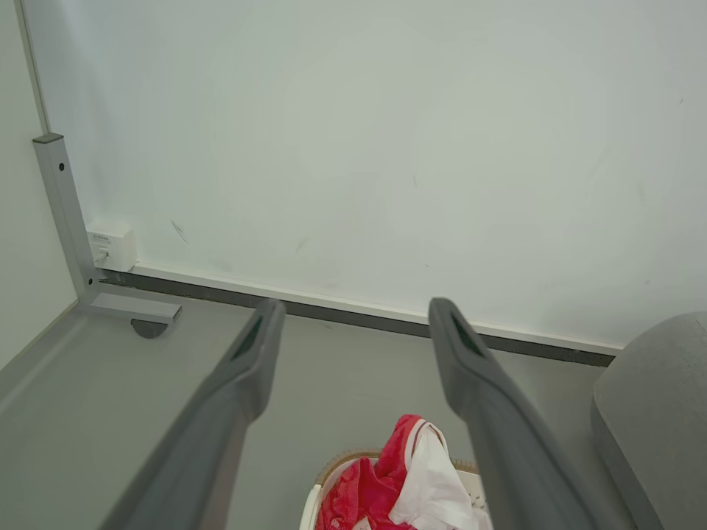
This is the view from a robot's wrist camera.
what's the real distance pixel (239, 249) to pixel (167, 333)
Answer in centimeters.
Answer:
23.8 centimetres.
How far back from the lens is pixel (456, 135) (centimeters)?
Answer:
65.4 centimetres.
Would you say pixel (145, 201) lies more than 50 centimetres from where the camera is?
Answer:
Yes.
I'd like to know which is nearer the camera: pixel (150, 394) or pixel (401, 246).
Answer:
Pixel (150, 394).
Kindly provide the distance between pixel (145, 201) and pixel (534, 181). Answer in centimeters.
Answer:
78.4 centimetres.
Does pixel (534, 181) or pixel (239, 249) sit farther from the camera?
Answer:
Pixel (239, 249).
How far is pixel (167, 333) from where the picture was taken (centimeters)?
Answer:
75.3 centimetres.
